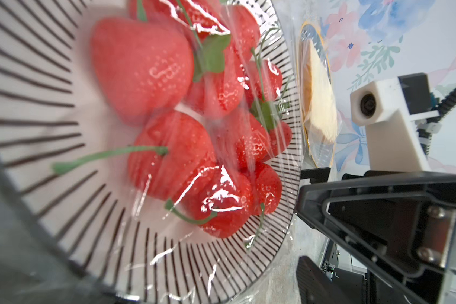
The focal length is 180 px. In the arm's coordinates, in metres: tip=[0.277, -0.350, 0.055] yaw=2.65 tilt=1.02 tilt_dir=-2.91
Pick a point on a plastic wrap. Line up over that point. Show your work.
Plastic wrap: at (141, 134)
Spot straight below the gripper: (210, 254)
Offset right in the image ≈ -0.045 m
Offset up in the image ≈ 0.057 m
Image right, in the arm's axes = (cos(yaw), sin(yaw)) = (cos(2.65), sin(2.65)) = (-0.882, 0.472)
Image up, in the arm's axes = (-sin(yaw), cos(yaw)) = (-0.472, -0.882)
Move = offset right × image right + offset up × image up = -0.045 × (-0.882, 0.472) + 0.057 × (-0.472, -0.882) = (0.013, -0.072) m
Goal = tip + move = (0.277, -0.350) + (0.013, -0.072) = (0.290, -0.422) m
Length of the move = √(0.013² + (-0.072)²) = 0.073 m
Already lined up (within 0.02 m)? 0.073 ≥ 0.02, so no
